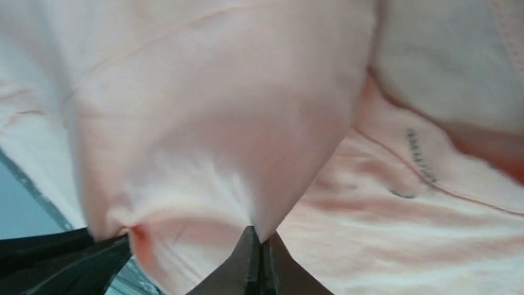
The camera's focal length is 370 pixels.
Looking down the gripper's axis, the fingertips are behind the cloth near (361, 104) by 3 cm.
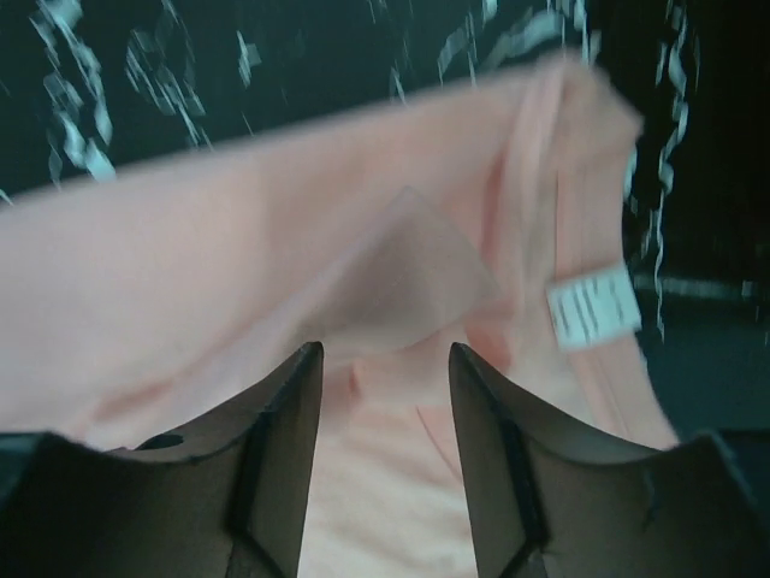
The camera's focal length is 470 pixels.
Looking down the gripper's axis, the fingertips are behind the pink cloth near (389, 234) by 6 cm.
